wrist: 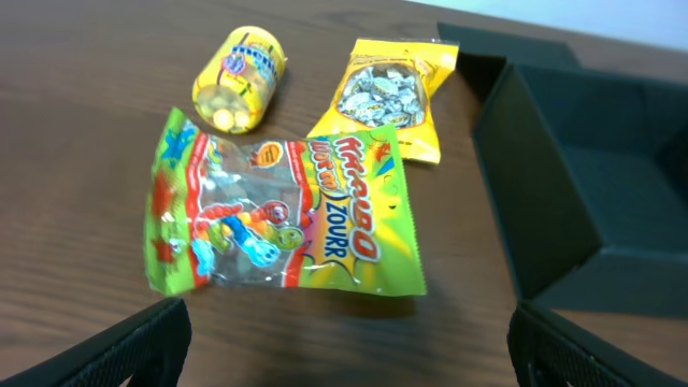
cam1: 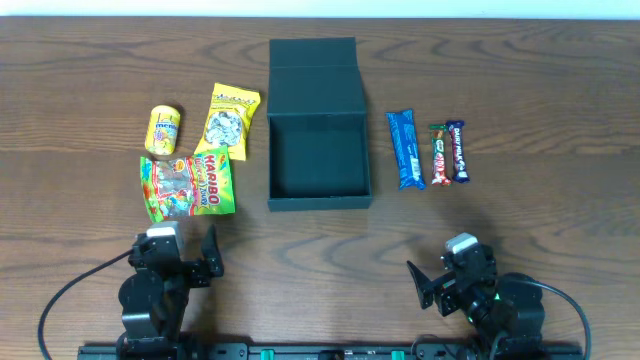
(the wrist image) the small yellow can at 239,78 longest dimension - 9.8 cm.
